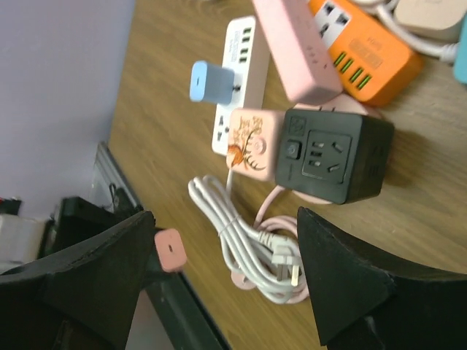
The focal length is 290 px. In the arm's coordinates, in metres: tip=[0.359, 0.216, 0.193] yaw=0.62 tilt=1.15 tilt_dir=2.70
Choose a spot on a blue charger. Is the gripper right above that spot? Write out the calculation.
Blue charger: at (211, 85)
Where the gripper would land: (364, 203)
Offset right in the image ~ -0.131 m
Offset up in the image ~ 0.129 m
Image right, in the arm's axes = (cos(yaw), sin(yaw)) = (cos(0.62), sin(0.62)) = (0.814, 0.581)
Image up, in the arm's axes = (-sin(yaw), cos(yaw)) = (-0.581, 0.814)
Move = offset right * image right + offset up * image up = -0.131 * (0.814, 0.581) + 0.129 * (-0.581, 0.814) = (-0.182, 0.029) m
New position = tip + move = (0.359, 0.216) + (-0.182, 0.029) = (0.177, 0.245) m
Distance to move = sqrt((-0.182)**2 + 0.029**2) = 0.184 m
Lined up (within 0.02 m)? 0.184 >= 0.02, so no
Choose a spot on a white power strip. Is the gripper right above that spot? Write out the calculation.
White power strip: at (246, 54)
Where the gripper would land: (364, 203)
Offset right in the image ~ -0.105 m
Offset up in the image ~ 0.164 m
Image right, in the arm's axes = (cos(yaw), sin(yaw)) = (cos(0.62), sin(0.62)) = (0.814, 0.581)
Image up, in the arm's axes = (-sin(yaw), cos(yaw)) = (-0.581, 0.814)
Move = offset right * image right + offset up * image up = -0.105 * (0.814, 0.581) + 0.164 * (-0.581, 0.814) = (-0.181, 0.072) m
New position = tip + move = (0.359, 0.216) + (-0.181, 0.072) = (0.178, 0.288) m
Distance to move = sqrt((-0.181)**2 + 0.072**2) = 0.195 m
Lined up (within 0.02 m)? 0.195 >= 0.02, so no
